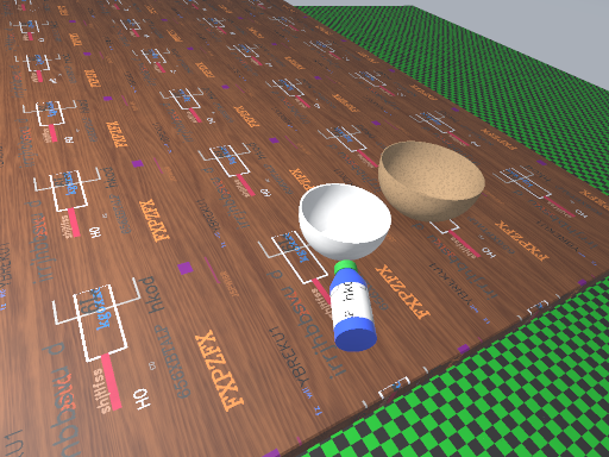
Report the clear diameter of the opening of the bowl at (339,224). 4.8 inches
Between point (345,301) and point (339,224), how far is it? 7.1 inches
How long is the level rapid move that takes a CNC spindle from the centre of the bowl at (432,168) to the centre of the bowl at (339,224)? 7.1 inches
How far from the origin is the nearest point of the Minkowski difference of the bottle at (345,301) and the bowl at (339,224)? 0.3 inches
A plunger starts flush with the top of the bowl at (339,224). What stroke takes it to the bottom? 2.4 inches
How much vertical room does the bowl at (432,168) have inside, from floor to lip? 2.9 inches
